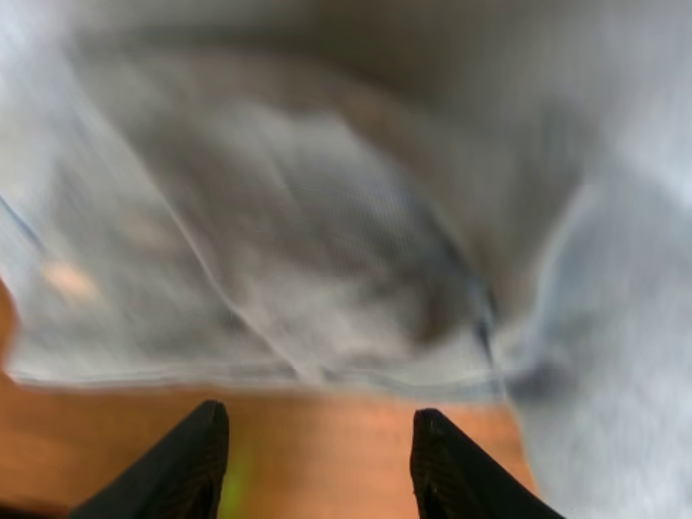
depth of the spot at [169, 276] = 5in
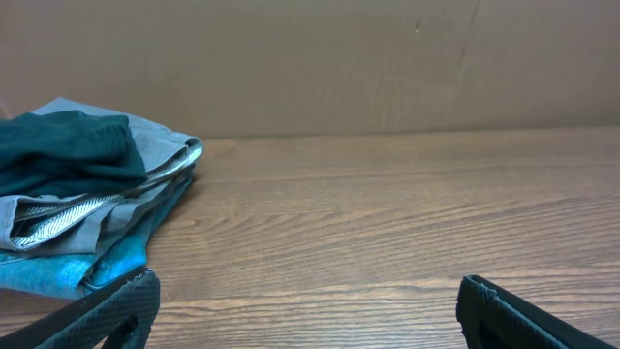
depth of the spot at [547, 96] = 26in
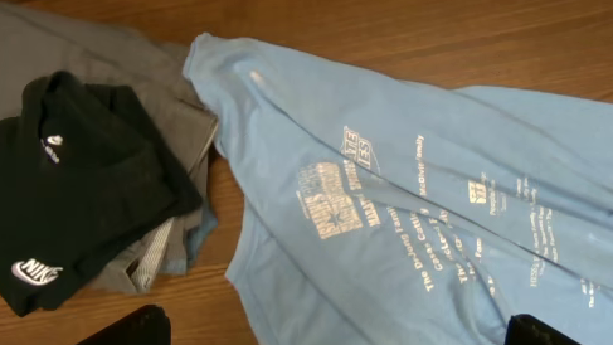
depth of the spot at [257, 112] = 19in
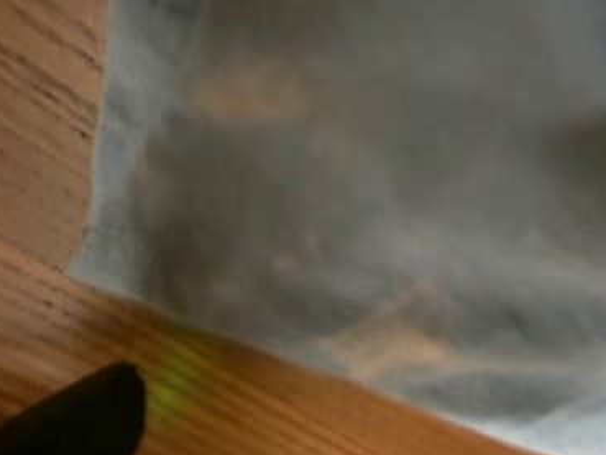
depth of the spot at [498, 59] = 3in
